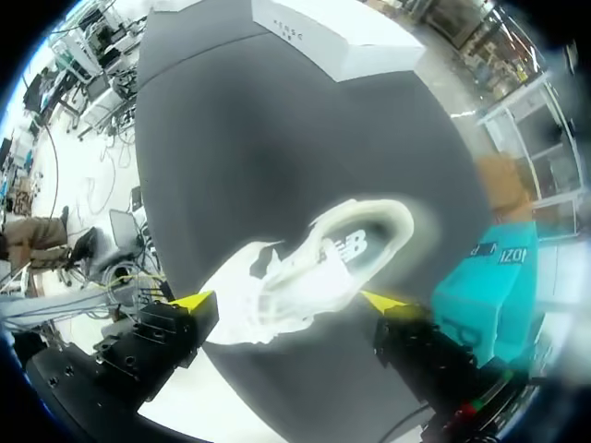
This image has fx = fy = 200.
(1) Please tell me the depth of pixel (349, 190) as seen from the camera.
[A] 57.7 centimeters
[B] 119.4 centimeters
[C] 13.5 centimeters
[D] 27.9 centimeters
Solution: [D]
(2) Please compute the straight-line distance between pixel (276, 360) and pixel (349, 190).
[A] 15.1 centimeters
[B] 28.3 centimeters
Solution: [B]
(3) Camera distance of pixel (324, 184)?
[A] 6.4 centimeters
[B] 27.7 centimeters
[C] 13.3 centimeters
Solution: [B]
(4) Where along the depth axis is pixel (392, 257), counting from the camera?
[A] 224.8 centimeters
[B] 27.2 centimeters
[C] 55.0 centimeters
[D] 111.2 centimeters
Solution: [B]
